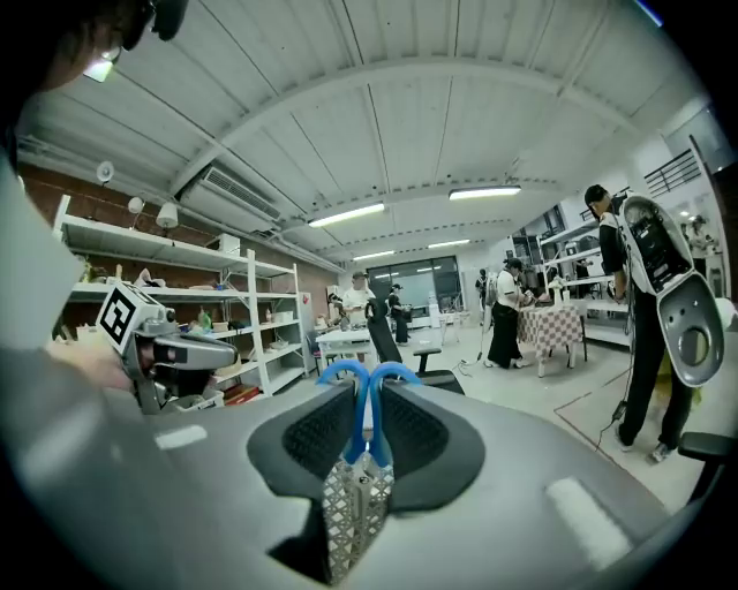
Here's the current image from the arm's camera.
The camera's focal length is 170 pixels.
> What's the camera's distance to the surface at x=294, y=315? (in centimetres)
Roughly 290.7 centimetres from the viewpoint.
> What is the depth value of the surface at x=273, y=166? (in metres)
Estimated at 1.659 metres.
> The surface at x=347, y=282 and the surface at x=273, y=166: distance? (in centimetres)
Best guess: 388.5 centimetres.
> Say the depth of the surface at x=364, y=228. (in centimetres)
387.7 centimetres.
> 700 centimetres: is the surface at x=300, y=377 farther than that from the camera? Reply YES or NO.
NO.
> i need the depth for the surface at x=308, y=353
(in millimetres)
I'd estimate 2938 millimetres.
